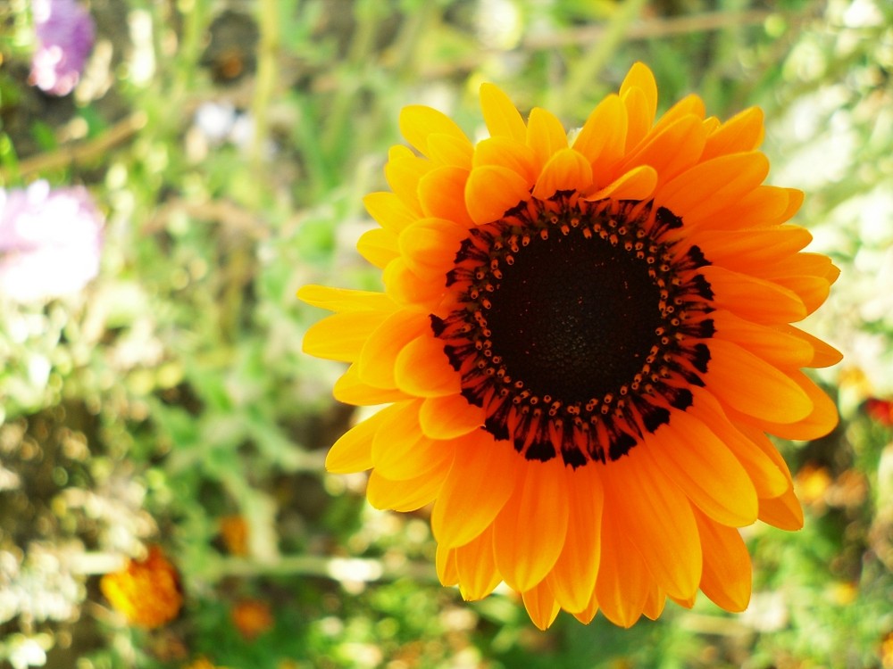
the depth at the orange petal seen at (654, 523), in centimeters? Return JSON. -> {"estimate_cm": 12.6}
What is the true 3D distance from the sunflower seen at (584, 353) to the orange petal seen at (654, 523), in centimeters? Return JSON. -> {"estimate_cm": 2.5}
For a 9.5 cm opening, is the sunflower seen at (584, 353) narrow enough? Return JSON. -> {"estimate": true}
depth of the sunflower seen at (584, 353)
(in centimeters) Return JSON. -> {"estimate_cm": 13.1}
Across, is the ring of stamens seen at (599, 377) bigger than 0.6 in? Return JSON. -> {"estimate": true}
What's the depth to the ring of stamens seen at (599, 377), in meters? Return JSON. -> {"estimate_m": 0.132}
